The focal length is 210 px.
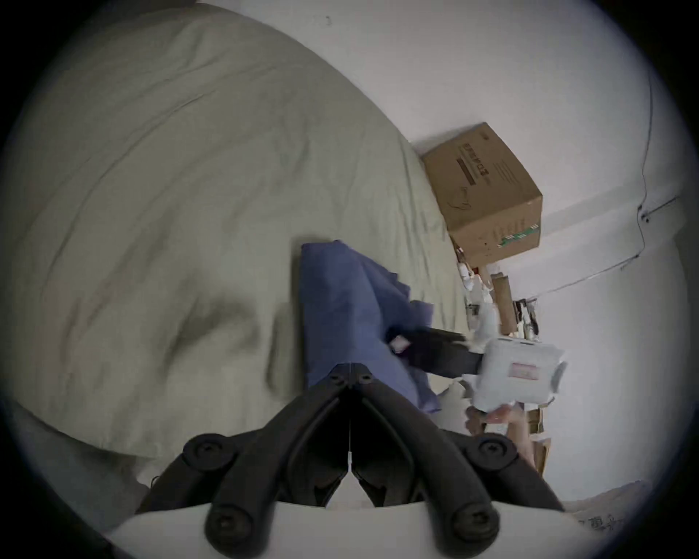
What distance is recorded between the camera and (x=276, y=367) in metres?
0.14

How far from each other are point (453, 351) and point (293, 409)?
0.20m

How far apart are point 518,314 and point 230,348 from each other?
8.767 feet

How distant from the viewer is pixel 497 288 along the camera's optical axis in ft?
4.87

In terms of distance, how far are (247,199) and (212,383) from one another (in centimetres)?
14.9

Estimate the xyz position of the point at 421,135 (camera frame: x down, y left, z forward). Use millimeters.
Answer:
(-837, -412, 958)

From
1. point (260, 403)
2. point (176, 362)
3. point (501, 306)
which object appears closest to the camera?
point (176, 362)

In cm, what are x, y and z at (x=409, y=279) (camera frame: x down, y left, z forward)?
(-0.2, -10.6, 35.9)

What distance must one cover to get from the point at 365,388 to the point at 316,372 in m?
0.08

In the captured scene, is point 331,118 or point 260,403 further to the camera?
point 331,118

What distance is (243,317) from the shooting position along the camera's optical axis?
0.13 m

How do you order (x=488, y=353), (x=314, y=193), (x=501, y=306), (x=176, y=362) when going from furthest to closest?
(x=501, y=306)
(x=314, y=193)
(x=488, y=353)
(x=176, y=362)

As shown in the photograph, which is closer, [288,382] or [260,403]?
[260,403]

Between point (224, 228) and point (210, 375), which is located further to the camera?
point (224, 228)

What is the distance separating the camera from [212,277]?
0.410ft

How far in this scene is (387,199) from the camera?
0.40m

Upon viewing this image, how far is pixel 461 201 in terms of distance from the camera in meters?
0.85

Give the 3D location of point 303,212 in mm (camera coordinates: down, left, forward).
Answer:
(-73, 50, 211)

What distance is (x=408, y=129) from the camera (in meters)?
0.93

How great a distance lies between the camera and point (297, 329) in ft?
0.55

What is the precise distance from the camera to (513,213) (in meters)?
0.70

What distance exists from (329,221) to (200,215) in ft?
0.48

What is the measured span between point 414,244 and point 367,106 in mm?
644
